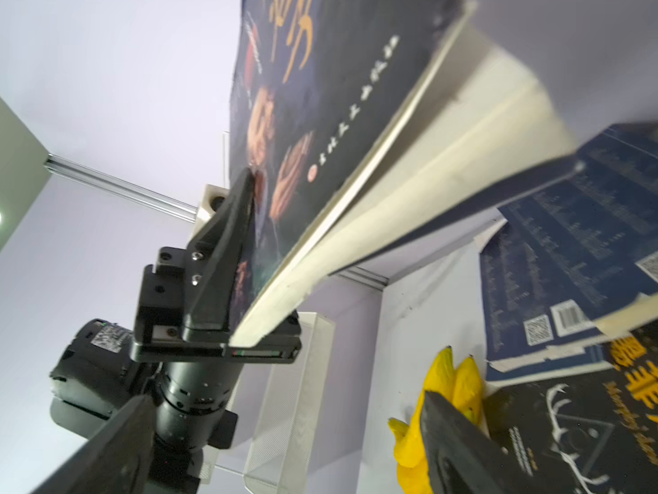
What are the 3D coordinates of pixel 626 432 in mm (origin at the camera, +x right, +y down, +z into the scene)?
(224, 133, 278)

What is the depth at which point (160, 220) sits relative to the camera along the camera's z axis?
72.8cm

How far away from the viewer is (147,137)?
1.734 feet

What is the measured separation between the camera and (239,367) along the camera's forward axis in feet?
0.650

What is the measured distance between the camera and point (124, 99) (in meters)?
0.455

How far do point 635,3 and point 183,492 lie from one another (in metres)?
0.491

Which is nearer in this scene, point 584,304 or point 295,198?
point 295,198

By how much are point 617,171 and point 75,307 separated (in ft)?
3.045

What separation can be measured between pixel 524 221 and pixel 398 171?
37.3cm

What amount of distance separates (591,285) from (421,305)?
0.353 m

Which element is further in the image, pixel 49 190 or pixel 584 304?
pixel 49 190

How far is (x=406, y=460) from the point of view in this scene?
45.7 centimetres

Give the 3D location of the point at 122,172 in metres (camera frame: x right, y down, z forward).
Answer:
(-0.498, -0.169, 0.662)

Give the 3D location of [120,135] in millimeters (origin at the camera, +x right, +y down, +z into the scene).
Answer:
(-414, -208, 542)

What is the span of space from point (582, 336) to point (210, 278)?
32.6 cm

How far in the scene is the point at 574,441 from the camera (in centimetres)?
30.8

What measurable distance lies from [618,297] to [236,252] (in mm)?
306

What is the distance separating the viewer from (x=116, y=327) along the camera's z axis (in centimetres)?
21.9

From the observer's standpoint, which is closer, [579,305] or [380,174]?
[380,174]

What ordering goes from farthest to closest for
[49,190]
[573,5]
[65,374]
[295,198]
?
[49,190] → [573,5] → [65,374] → [295,198]

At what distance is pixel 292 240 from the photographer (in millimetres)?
106

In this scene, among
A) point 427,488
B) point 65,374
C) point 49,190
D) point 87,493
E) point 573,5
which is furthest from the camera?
point 49,190

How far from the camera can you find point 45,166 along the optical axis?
66.5cm
